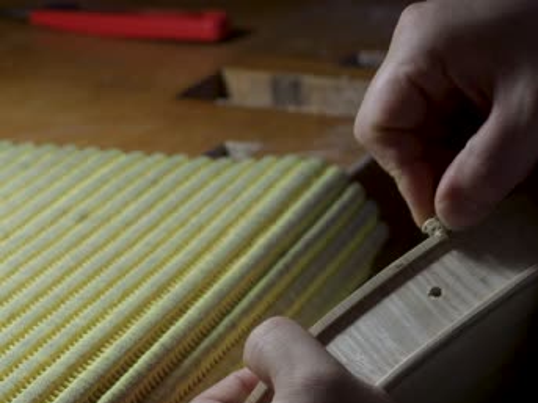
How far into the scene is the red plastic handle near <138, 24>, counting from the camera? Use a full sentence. The camera is separated from the red plastic handle near <138, 24> by 1098 millimeters.
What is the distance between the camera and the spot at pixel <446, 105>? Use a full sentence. The spot at pixel <446, 105> sits 651 millimeters from the camera.
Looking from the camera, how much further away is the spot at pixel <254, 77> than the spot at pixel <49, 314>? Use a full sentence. Measured from the camera, the spot at pixel <254, 77> sits behind the spot at pixel <49, 314> by 359 millimeters.
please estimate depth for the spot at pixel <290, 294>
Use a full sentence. Seen from the camera, the spot at pixel <290, 294> lies at a depth of 700 millimeters.
